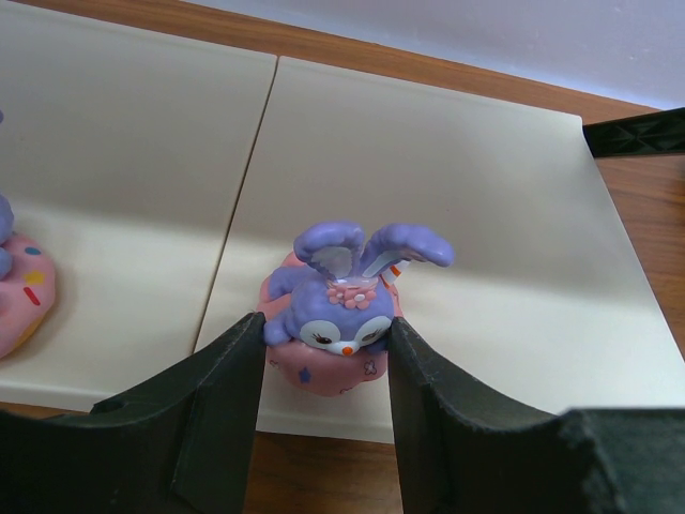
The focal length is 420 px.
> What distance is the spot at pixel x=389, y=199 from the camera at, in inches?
9.1
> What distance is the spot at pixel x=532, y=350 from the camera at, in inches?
7.5
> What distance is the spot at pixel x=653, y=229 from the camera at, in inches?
11.7
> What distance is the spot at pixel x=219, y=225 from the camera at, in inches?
7.9
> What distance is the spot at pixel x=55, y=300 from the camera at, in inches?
6.5
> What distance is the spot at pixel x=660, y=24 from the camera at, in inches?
13.9
